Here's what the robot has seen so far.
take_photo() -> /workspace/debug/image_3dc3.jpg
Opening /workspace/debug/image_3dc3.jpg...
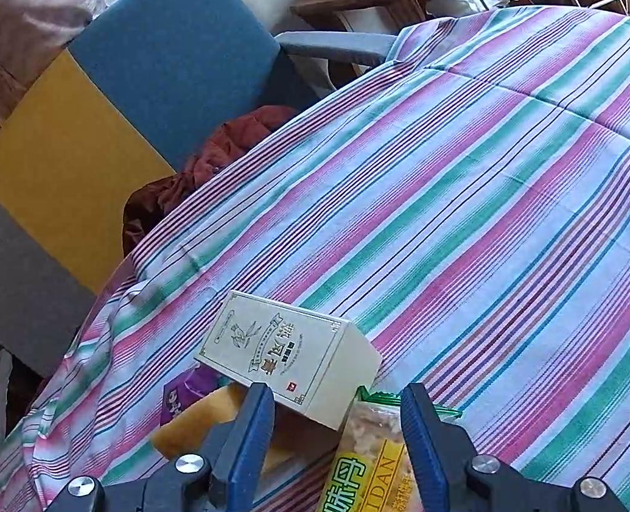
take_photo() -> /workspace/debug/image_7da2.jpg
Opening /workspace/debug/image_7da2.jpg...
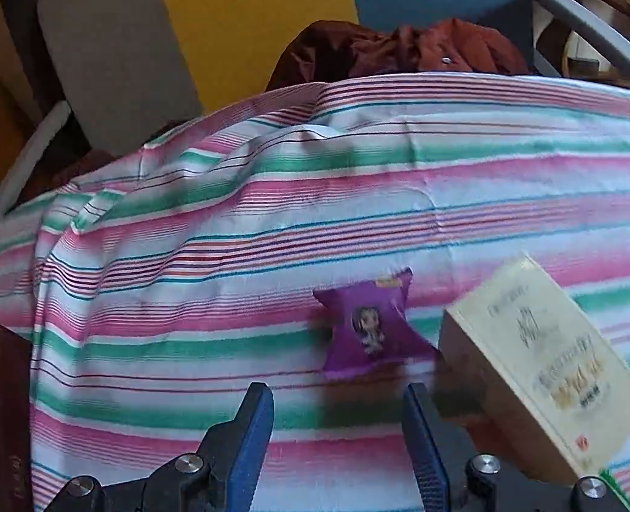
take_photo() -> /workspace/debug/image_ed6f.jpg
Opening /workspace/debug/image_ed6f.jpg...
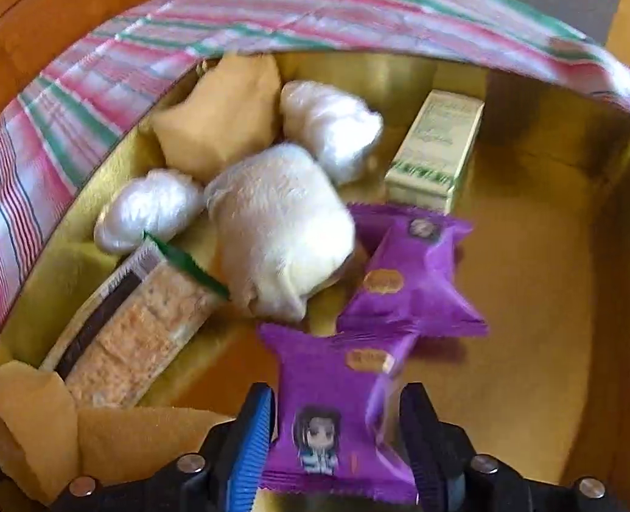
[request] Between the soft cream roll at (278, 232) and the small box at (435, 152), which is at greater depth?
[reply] the small box
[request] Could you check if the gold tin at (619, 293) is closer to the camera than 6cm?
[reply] no
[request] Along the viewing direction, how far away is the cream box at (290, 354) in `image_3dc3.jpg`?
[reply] approx. 18.5cm
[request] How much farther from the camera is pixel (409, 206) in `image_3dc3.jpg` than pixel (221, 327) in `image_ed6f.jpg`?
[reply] 10.3cm
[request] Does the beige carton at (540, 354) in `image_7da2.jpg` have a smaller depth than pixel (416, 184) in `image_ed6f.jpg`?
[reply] yes
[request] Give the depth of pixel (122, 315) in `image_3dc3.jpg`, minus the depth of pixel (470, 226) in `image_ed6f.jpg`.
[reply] 19.1cm
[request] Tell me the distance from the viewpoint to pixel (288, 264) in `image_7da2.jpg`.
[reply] approx. 24.1cm
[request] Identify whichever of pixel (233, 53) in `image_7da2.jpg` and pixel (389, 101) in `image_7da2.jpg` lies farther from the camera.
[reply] pixel (233, 53) in `image_7da2.jpg`
